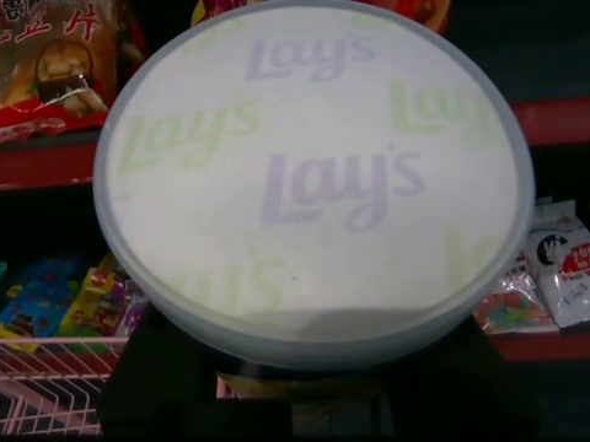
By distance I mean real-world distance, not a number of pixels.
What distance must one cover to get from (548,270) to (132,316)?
2.362 feet

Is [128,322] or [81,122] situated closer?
[81,122]

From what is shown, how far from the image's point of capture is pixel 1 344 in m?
0.46

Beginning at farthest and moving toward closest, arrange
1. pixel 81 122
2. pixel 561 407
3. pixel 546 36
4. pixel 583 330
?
pixel 561 407 → pixel 583 330 → pixel 546 36 → pixel 81 122

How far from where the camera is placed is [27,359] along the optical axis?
0.48m

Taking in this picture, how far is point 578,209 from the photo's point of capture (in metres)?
0.83

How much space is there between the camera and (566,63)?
1.428 ft

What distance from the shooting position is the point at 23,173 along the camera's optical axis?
0.41 metres

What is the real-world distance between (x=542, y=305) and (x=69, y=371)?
0.73 metres

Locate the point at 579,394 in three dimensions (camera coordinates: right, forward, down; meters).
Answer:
(0.666, 0.985, 0.409)

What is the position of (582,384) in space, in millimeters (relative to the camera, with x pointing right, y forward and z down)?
(681, 1000, 392)

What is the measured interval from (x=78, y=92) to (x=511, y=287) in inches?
27.38

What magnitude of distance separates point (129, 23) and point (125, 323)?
18.83 inches

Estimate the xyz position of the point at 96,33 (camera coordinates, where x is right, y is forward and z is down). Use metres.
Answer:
(-0.223, 0.435, -0.211)

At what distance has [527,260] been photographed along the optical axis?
0.72 meters

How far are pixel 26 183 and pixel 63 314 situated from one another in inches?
16.26

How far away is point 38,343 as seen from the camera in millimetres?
445

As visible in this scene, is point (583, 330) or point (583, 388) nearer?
point (583, 330)

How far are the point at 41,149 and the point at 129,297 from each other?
0.39 m

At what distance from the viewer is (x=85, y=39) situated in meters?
0.42

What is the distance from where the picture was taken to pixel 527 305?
68.0 cm

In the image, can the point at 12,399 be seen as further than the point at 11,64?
Yes

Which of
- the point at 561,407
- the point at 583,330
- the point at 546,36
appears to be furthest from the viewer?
the point at 561,407
